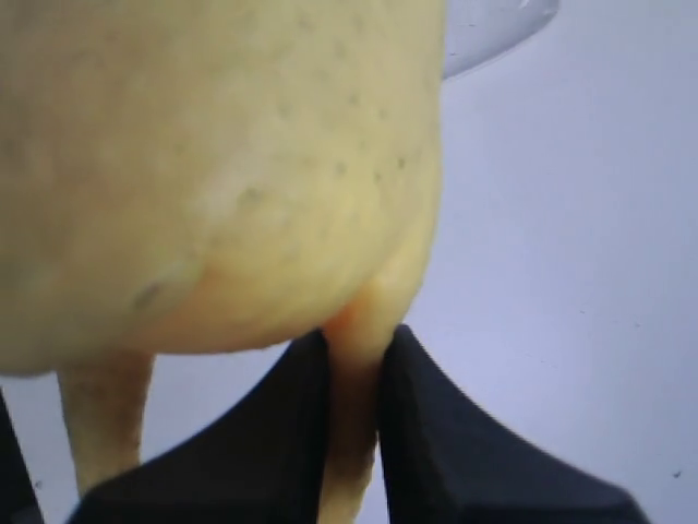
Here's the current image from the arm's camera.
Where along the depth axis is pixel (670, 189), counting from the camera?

Somewhere near 0.413 m.

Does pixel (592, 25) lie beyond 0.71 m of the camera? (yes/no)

No.

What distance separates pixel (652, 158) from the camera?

Pixel (652, 158) sits about 0.415 m away.

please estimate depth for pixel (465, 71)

Estimated at 0.404 m.

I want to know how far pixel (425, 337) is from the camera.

Maybe 0.382 m.

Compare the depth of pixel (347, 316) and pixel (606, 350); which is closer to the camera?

I'd say pixel (347, 316).

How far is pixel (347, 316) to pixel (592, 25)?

Best guess: 0.419 m.

